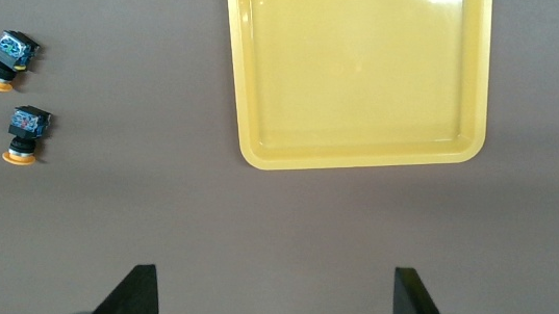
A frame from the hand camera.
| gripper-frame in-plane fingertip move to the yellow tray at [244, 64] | Left: 67 millimeters, up: 101 millimeters. |
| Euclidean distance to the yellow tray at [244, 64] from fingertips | 398 millimeters. |
